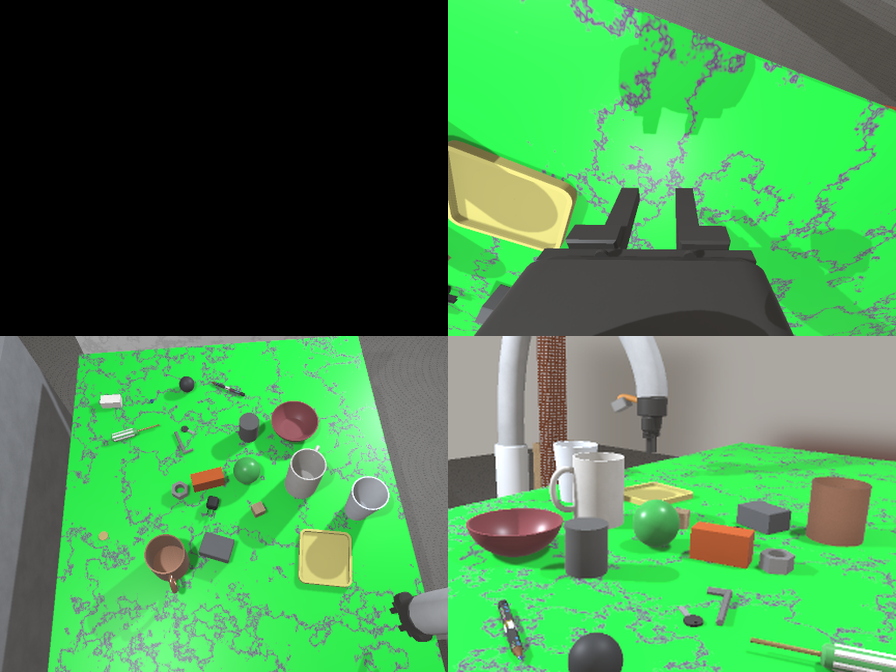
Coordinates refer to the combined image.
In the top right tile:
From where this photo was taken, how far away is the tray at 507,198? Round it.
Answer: Around 19 cm
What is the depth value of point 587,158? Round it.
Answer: Around 17 cm
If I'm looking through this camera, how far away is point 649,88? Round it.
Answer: Around 14 cm
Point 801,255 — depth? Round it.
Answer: Around 23 cm
